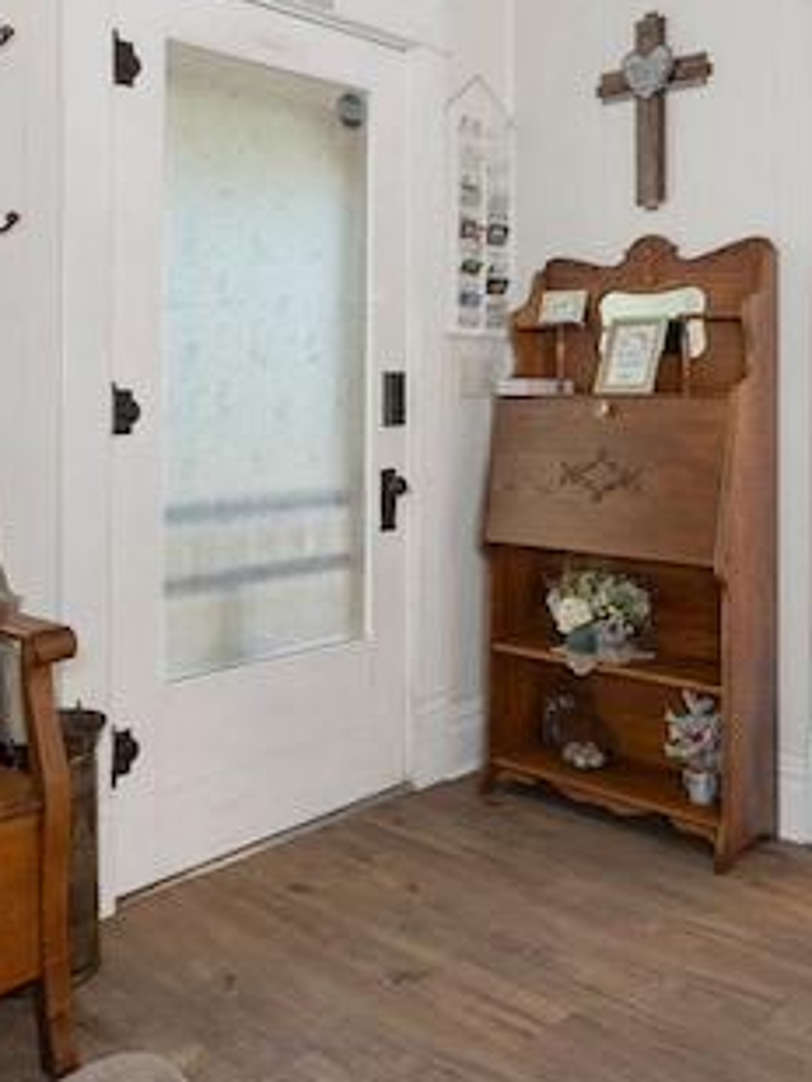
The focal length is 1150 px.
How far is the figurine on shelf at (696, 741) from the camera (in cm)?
302.0
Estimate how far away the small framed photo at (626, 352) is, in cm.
314.1
